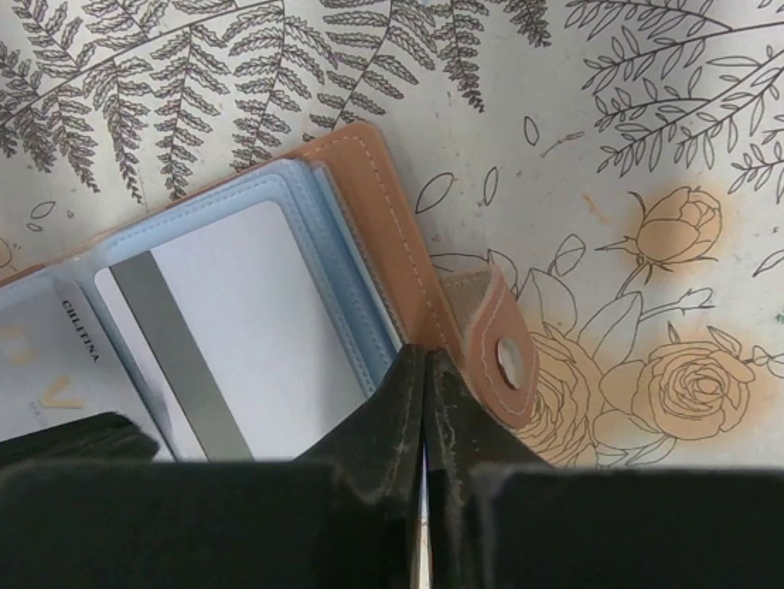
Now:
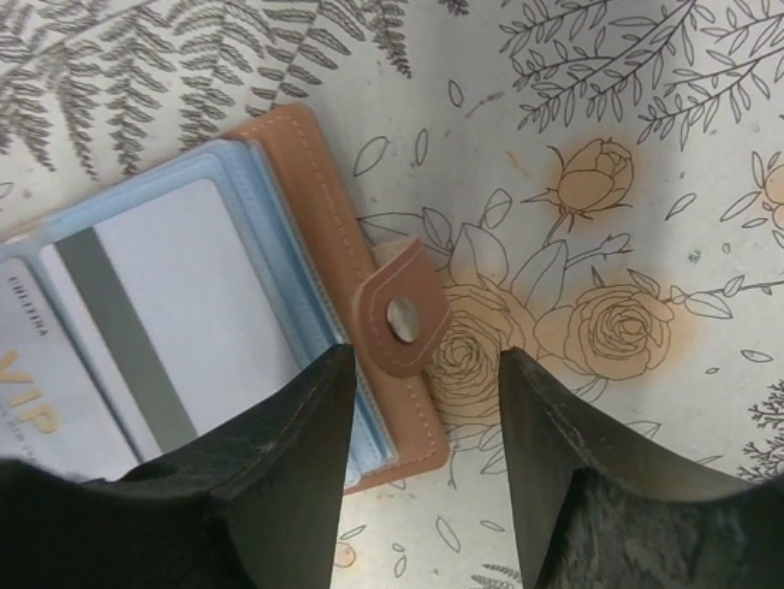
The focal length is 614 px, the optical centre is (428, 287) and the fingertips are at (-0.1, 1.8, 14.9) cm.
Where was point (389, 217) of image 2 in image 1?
[451, 257]
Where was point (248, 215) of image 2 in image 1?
[314, 241]
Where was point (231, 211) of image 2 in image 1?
[297, 236]
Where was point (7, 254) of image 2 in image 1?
[59, 277]
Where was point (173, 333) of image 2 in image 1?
[231, 363]
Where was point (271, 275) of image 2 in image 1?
[337, 304]
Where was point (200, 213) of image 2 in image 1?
[265, 237]
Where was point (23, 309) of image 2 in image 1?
[75, 333]
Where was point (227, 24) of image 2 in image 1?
[286, 47]
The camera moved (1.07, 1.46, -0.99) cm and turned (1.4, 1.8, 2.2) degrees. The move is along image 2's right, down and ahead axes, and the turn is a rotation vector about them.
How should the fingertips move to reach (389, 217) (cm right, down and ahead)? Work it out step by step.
Same point in image 1: (451, 257)
Lens distortion: small
Corrected for the turn = (451, 257) rotated by (-1.4, -1.8, -2.2) degrees = (431, 272)
Parallax in y = 272 - 217 = 55 px
Pixels from centre = 272 - 287 = -15 px
Depth = (focal length * move down - pixels from centre * move ahead) / parallax = (614 * 1.46 - (-15) * (-0.99)) / 55 = (896.44 - 14.85) / 55 = 881.59 / 55 = 16.0 cm
Right of the camera = (x - centre x) * depth / focal length = (389 - 428) * 16.0 / 614 = -1.0 cm
Down from the camera = (y - centre y) * depth / focal length = (217 - 287) * 16.0 / 614 = -1.8 cm
Offset = (right, down, depth) - fingertips = (-1.0, -1.8, 16.0) - (-0.1, 1.8, 14.9) = (-0.9, -3.6, 1.1) cm
Would closing now pinch that exact spot? no
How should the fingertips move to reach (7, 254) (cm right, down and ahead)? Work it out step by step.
Same point in image 1: (59, 277)
Lens distortion: small
Corrected for the turn = (59, 277) rotated by (-1.4, -1.8, -2.2) degrees = (32, 307)
Parallax in y = 307 - 254 = 53 px
Pixels from centre = 307 - 287 = 20 px
Depth = (focal length * move down - pixels from centre * move ahead) / parallax = (614 * 1.46 - 20 * (-0.99)) / 53 = (896.44 - (-19.8)) / 53 = 916.24 / 53 = 17.3 cm
Right of the camera = (x - centre x) * depth / focal length = (7 - 428) * 17.3 / 614 = -11.9 cm
Down from the camera = (y - centre y) * depth / focal length = (254 - 287) * 17.3 / 614 = -0.9 cm
Offset = (right, down, depth) - fingertips = (-11.9, -0.9, 17.3) - (-0.1, 1.8, 14.9) = (-11.8, -2.7, 2.4) cm
Would closing now pinch that exact spot? no
